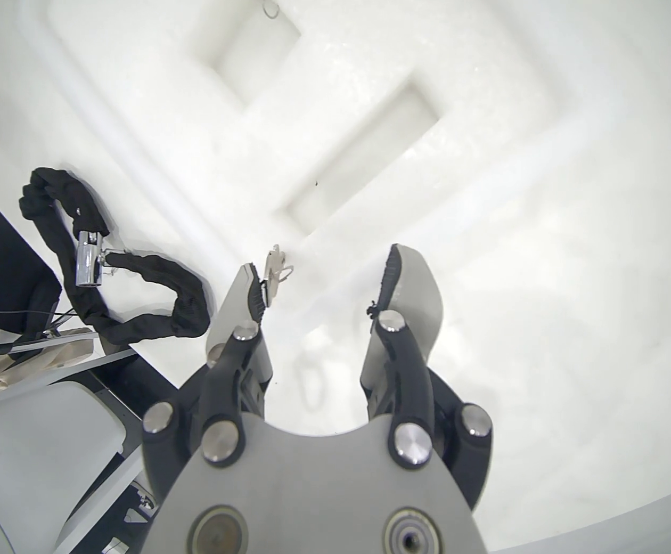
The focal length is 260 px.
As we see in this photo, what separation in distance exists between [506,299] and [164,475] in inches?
7.51

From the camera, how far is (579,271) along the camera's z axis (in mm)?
149

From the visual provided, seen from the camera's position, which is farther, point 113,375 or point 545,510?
point 113,375

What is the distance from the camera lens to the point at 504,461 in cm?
21.7

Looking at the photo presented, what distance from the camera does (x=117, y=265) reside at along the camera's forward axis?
0.696 feet

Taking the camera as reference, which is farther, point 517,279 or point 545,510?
point 545,510

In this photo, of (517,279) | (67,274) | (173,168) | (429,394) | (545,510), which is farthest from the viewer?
(67,274)

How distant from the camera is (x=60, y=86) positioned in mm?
181

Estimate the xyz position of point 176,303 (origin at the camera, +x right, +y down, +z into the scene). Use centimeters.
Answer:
(-14.4, 2.4, 22.2)

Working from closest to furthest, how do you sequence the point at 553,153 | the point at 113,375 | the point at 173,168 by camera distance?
the point at 553,153, the point at 173,168, the point at 113,375

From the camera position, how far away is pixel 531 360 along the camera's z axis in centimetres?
17.9

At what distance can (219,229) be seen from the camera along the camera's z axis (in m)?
0.203

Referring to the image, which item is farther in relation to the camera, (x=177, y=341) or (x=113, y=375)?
(x=113, y=375)

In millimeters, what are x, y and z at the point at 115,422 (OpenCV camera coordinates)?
(-350, 232, 379)

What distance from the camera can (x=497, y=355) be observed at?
0.184 m

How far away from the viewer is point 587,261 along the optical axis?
0.477 ft

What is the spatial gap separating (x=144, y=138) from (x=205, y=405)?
21.9 cm

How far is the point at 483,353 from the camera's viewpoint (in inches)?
7.34

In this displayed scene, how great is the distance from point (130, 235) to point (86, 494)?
15.41 inches

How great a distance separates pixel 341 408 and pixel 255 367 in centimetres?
19.1

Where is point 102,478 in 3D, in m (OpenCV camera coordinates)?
(-0.352, 0.306, 0.347)

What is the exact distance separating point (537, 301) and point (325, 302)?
146 mm

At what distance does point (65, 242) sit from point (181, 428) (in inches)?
12.34
